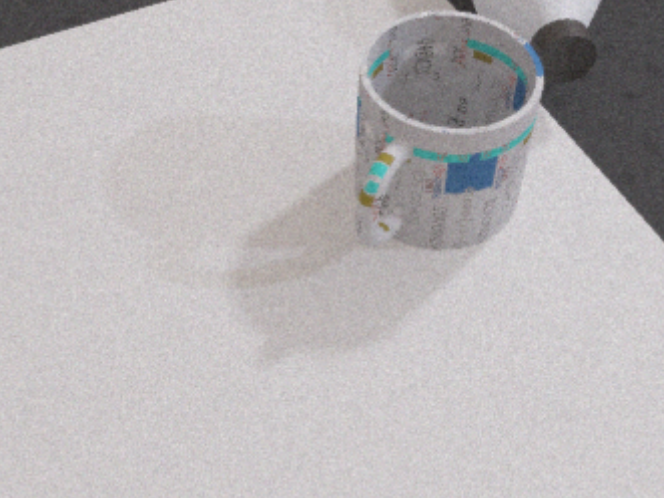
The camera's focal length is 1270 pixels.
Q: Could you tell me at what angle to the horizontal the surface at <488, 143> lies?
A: 90 deg.
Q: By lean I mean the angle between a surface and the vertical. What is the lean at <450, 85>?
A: 1 deg.
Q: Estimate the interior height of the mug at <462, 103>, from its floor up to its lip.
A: 6.9 cm.
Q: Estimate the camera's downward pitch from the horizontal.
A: 50 deg.
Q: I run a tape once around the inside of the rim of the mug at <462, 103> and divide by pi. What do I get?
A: 7.2 cm.
